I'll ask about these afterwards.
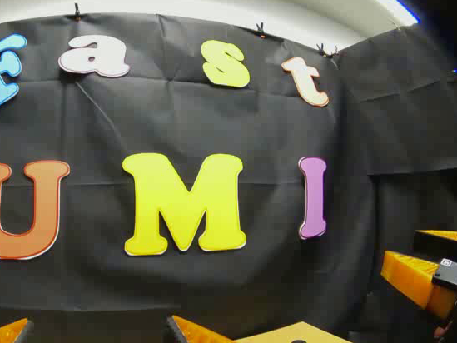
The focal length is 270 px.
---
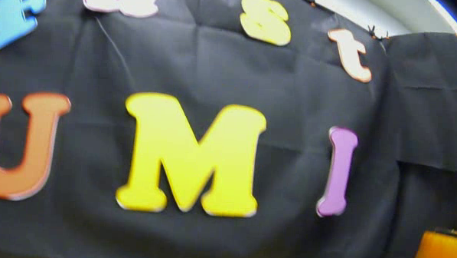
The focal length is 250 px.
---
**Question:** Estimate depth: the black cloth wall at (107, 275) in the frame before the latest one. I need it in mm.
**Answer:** I'd say 562 mm.

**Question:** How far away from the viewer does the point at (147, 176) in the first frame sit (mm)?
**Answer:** It's roughly 669 mm from the lens.

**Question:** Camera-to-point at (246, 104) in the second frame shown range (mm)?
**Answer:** 545 mm from the camera.

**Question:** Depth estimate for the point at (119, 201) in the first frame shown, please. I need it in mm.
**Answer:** I'd say 625 mm.

